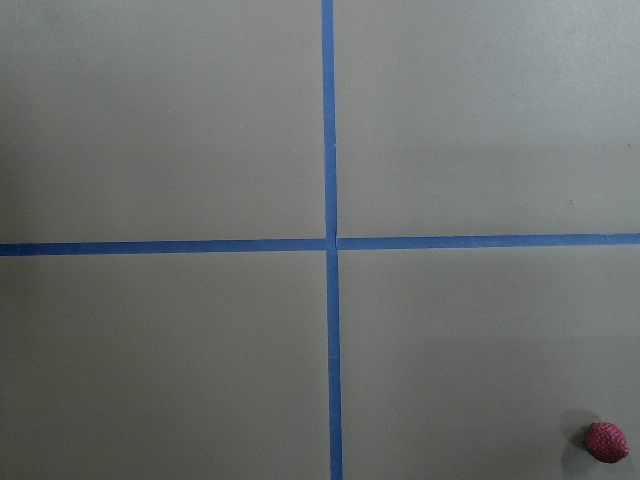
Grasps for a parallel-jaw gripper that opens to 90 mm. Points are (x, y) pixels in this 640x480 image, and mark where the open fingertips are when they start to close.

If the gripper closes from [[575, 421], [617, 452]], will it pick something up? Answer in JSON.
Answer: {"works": true}

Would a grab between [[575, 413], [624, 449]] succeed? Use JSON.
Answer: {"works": true}

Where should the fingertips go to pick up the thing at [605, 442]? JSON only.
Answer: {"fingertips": [[558, 452], [634, 420]]}

